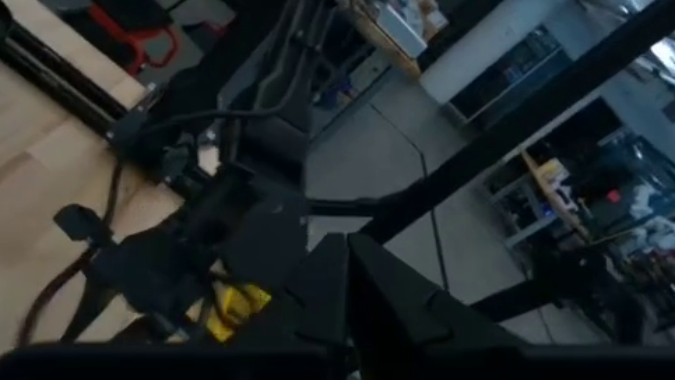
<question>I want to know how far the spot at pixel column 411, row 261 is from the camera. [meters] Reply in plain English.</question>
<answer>The depth of the spot at pixel column 411, row 261 is 3.299 m.</answer>
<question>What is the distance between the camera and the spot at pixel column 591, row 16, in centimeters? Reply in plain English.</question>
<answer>The spot at pixel column 591, row 16 has a depth from the camera of 514.2 cm.</answer>
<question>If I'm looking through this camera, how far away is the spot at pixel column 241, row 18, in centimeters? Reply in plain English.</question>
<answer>The range from the camera to the spot at pixel column 241, row 18 is 55.5 cm.</answer>
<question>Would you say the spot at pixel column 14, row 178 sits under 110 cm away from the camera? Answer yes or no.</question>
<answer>yes</answer>
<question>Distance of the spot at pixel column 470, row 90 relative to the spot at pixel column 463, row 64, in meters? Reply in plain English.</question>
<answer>Taking depth into account, the spot at pixel column 463, row 64 and the spot at pixel column 470, row 90 are 0.450 m apart.</answer>
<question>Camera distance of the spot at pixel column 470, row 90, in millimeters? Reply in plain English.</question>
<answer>The estimated depth of the spot at pixel column 470, row 90 from the camera is 5868 mm.</answer>
